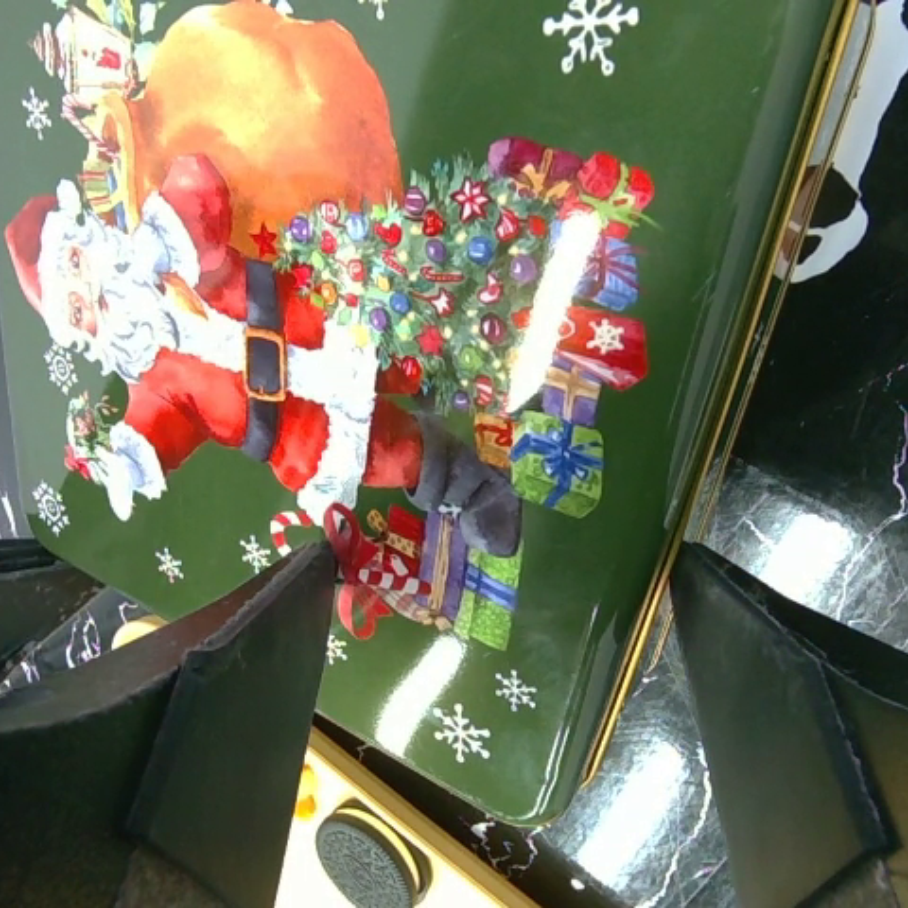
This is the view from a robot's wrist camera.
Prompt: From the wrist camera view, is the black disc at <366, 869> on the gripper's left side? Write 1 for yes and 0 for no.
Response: 1

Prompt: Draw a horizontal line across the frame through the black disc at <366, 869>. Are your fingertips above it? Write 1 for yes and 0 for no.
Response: 1

